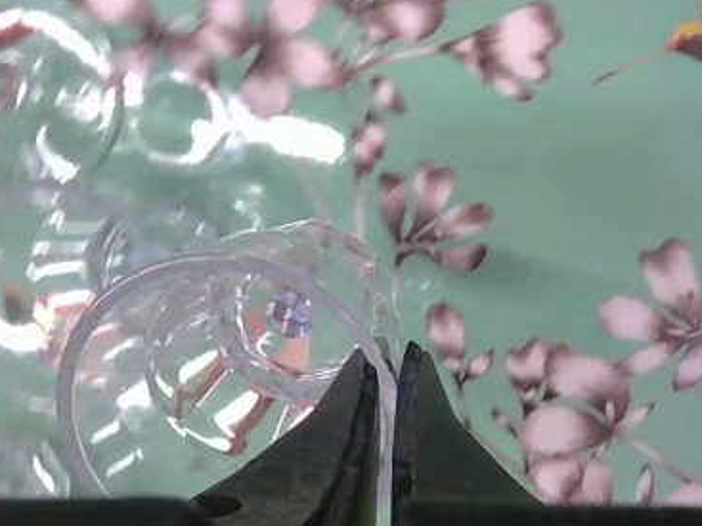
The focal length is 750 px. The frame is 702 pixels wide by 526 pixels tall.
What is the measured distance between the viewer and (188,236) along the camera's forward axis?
277mm

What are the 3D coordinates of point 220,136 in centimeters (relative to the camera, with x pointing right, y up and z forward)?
(-4.5, 4.4, 27.1)

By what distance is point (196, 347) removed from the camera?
289 mm

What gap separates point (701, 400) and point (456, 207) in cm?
10.8

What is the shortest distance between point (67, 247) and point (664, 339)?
0.217 metres

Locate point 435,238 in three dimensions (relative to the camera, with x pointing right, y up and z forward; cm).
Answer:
(2.9, 0.9, 26.1)

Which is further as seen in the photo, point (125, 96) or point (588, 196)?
point (125, 96)

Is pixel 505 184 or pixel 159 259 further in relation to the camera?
pixel 159 259

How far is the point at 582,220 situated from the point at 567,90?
44mm

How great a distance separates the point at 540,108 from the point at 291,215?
93mm

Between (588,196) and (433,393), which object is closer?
(433,393)

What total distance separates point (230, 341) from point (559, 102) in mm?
147

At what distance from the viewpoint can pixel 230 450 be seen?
29.1 centimetres

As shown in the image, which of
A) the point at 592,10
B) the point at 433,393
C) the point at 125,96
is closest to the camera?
the point at 433,393

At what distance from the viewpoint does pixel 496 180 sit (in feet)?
0.836

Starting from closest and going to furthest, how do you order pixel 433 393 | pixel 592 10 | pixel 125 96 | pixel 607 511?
pixel 607 511
pixel 433 393
pixel 592 10
pixel 125 96

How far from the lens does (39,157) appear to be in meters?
0.285

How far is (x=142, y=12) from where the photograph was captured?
0.894ft

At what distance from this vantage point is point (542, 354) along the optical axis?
258 millimetres

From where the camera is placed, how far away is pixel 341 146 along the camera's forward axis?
26.4 centimetres

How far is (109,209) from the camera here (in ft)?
0.926

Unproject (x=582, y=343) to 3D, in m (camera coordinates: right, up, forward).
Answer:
(0.080, -0.028, 0.255)

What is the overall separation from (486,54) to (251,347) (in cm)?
13.5
